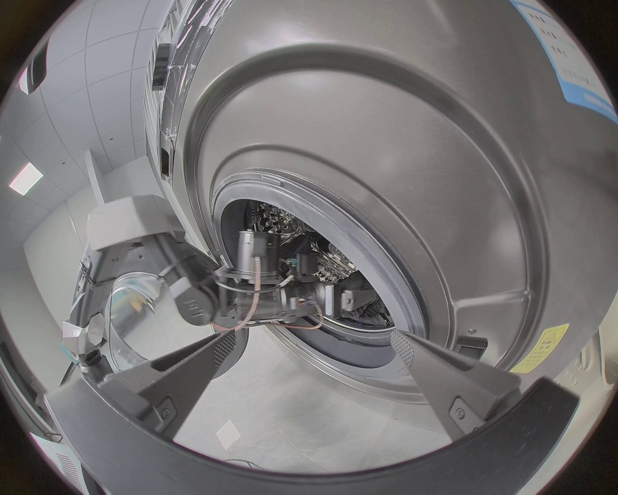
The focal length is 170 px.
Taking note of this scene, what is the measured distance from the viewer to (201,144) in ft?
0.460

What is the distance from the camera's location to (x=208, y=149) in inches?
5.48

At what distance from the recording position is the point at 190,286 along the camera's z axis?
0.575 feet

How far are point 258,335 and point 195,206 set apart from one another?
0.806m

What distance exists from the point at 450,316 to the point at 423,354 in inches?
1.28

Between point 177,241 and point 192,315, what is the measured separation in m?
0.099

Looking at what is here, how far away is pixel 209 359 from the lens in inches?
2.58

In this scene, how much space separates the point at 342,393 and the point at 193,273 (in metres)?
0.560

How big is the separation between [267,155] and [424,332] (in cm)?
15.9

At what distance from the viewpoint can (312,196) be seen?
0.094m

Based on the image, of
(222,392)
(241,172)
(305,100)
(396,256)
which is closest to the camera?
(305,100)

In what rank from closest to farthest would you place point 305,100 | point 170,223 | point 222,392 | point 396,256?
1. point 305,100
2. point 396,256
3. point 170,223
4. point 222,392

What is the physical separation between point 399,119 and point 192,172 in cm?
24.9

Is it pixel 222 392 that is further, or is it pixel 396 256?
pixel 222 392

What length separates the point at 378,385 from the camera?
20.3 cm

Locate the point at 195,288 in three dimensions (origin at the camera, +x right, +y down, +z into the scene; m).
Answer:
(-0.138, 0.051, 0.176)

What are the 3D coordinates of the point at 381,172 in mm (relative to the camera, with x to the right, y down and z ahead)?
(31, -32, 65)

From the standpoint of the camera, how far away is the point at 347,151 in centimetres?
6.9

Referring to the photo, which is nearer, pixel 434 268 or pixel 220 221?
pixel 434 268

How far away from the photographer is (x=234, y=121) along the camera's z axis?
0.096 metres

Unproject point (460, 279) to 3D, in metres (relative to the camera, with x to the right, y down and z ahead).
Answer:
(0.074, 0.016, 0.064)

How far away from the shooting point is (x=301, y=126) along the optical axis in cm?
7.4

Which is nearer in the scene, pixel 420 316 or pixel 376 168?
pixel 376 168
